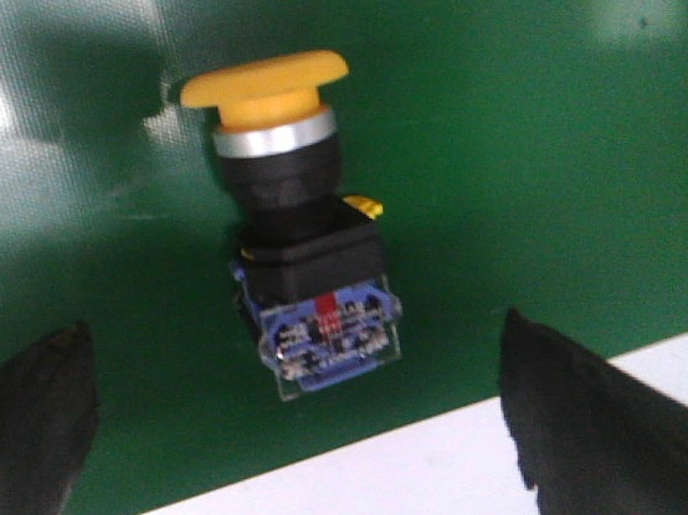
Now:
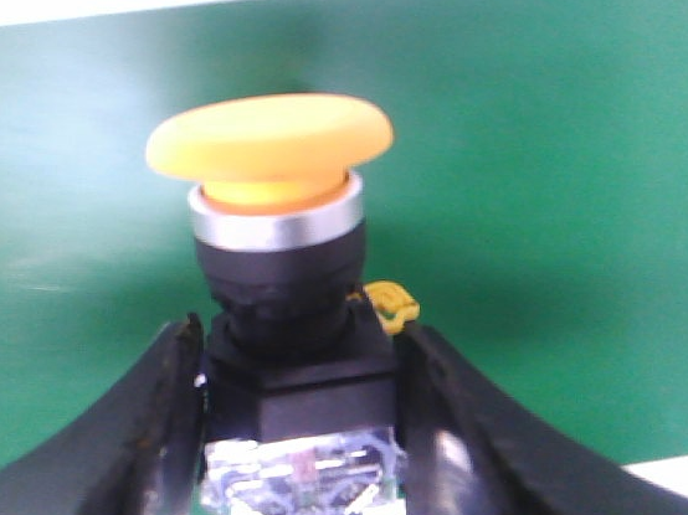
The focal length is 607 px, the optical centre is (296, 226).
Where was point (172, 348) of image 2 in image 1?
on the gripper
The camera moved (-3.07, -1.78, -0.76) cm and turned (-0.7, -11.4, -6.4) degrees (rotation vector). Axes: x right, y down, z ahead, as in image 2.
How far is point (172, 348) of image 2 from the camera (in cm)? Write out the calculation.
In image 1: it moves with the camera, so can't triangulate
Estimated depth: about 10.3 cm
